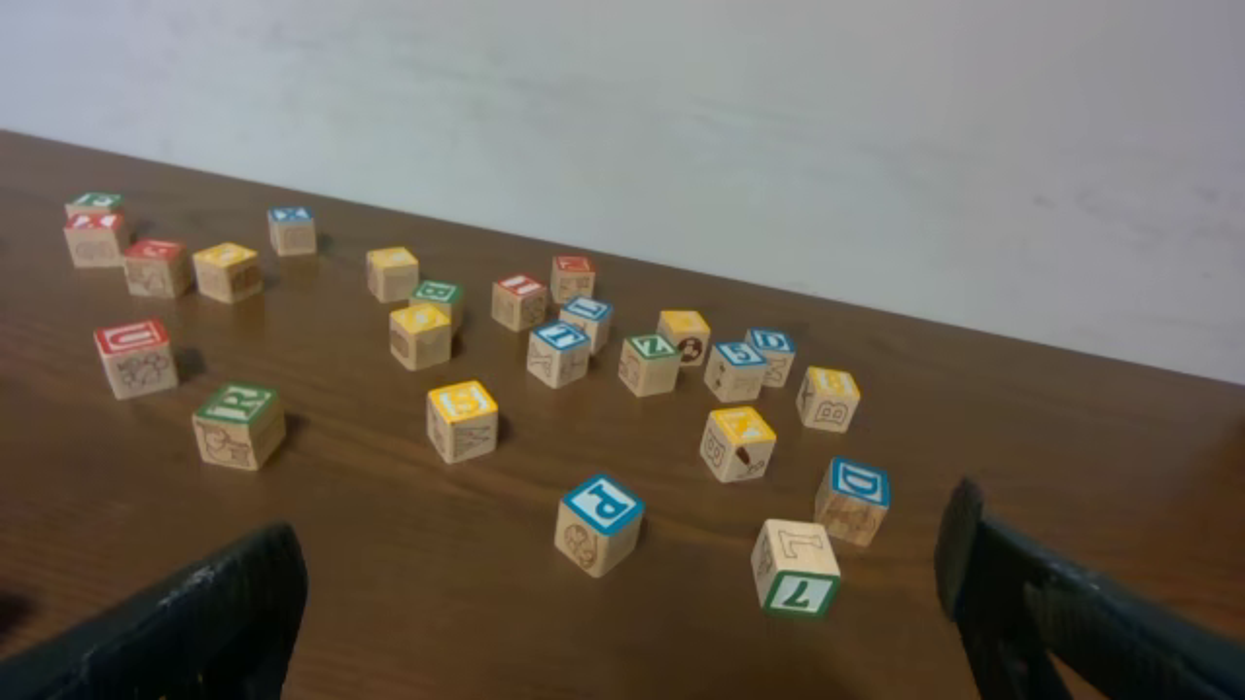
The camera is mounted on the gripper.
Question: What's the block at (598,508)'s width? Report lengths in centimetres. Tell me briefly.
Answer: Close to 4.2 centimeters.

Question: Which is at a greater distance from the camera, the block at (598,508) or the cube at (137,352)? Tell me briefly.
Answer: The cube, I'd say.

Question: what's the real distance the cube at (137,352) to the block at (598,508)
Report lengths in centimetres. Tell me briefly.
Answer: Somewhere around 26.7 centimeters.

